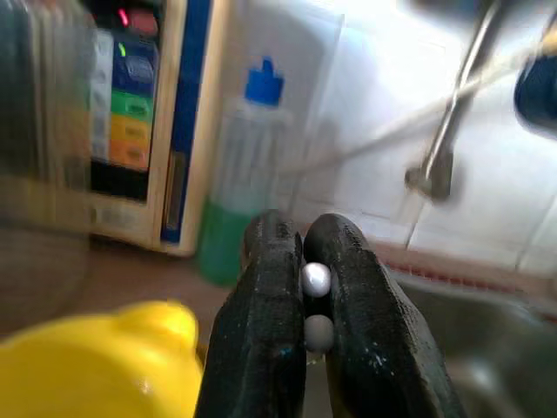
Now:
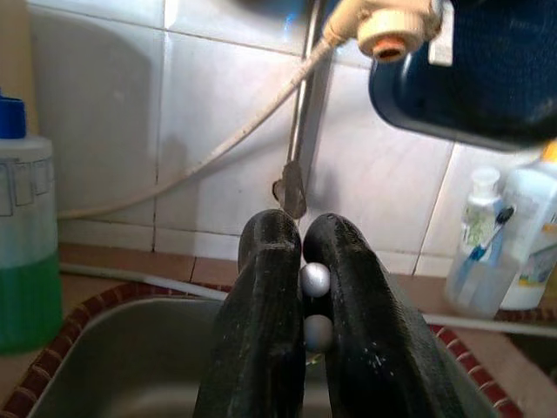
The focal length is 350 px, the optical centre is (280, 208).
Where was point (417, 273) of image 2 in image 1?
[521, 267]
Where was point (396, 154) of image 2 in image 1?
[525, 154]
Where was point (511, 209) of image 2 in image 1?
out of view
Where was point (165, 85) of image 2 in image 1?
[333, 71]
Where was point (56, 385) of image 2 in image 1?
hidden
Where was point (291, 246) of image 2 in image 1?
on the gripper
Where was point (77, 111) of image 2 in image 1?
hidden
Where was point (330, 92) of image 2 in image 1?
[477, 91]
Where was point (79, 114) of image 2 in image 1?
hidden
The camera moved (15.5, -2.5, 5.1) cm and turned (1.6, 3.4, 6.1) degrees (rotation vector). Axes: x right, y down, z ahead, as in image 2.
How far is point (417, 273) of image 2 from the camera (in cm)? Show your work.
Match in image 1: (521, 267)
Lens distortion: small
Without the rotation = (521, 267) rotated by (-1.6, -3.4, -6.1) degrees = (498, 251)
Parallax in x = 498 - 417 = 81 px
Pixels from centre = 498 - 280 = 218 px
Depth = (focal length * move right - pixels from centre * move ahead) / parallax = (350 * 15.5 - 218 * 5.1) / 81 = (5425 - 1111.8) / 81 = 4313.2 / 81 = 53.2 cm
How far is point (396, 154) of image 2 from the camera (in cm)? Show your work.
Match in image 1: (525, 154)
Lens distortion: small
Without the rotation = (525, 154) rotated by (-1.6, -3.4, -6.1) degrees = (488, 142)
Parallax in x = 488 - 396 = 92 px
Pixels from centre = 488 - 280 = 208 px
Depth = (focal length * move right - pixels from centre * move ahead) / parallax = (350 * 15.5 - 208 * 5.1) / 92 = (5425 - 1060.8) / 92 = 4364.2 / 92 = 47.4 cm
